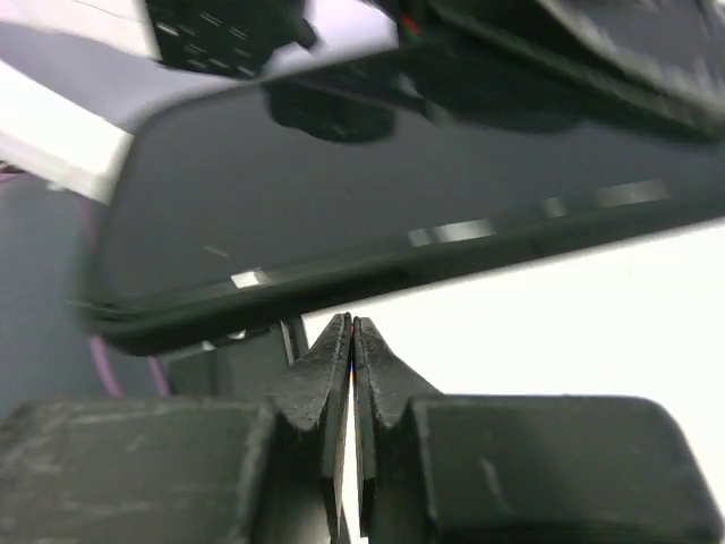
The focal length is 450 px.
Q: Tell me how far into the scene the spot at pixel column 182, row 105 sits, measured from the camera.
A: 12 cm
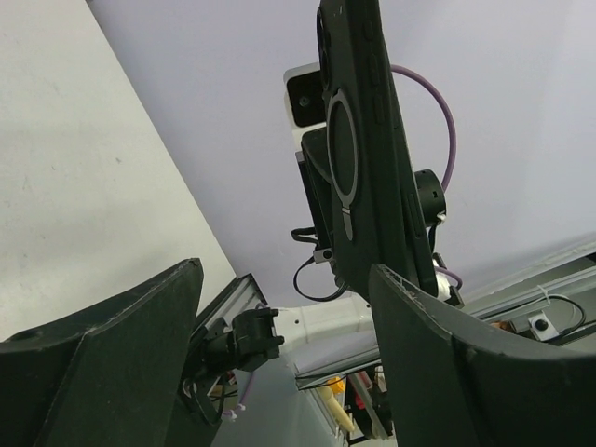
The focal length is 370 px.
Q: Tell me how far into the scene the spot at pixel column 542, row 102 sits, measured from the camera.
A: 76 cm
